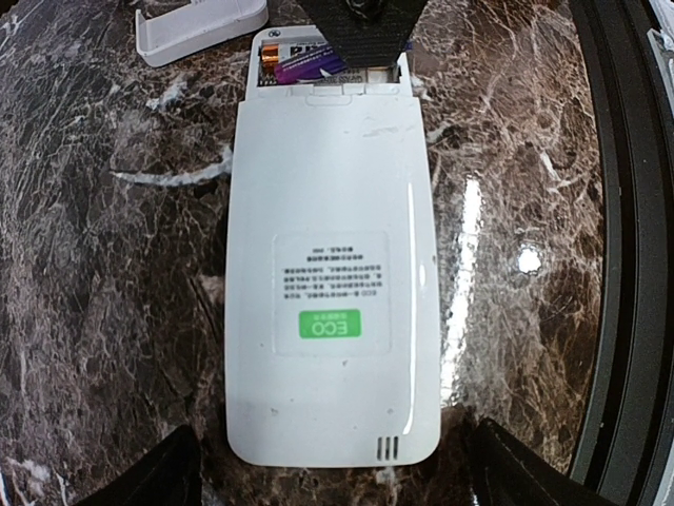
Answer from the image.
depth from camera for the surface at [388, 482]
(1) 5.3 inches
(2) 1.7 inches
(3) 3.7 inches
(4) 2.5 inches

3

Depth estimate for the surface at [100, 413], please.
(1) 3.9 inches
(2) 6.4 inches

1

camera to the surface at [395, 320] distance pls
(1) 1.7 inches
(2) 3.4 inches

2

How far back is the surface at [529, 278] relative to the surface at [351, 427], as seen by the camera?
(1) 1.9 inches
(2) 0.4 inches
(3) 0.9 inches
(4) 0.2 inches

3

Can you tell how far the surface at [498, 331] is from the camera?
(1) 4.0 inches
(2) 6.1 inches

1

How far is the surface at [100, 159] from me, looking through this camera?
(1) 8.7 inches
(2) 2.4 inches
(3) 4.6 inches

3

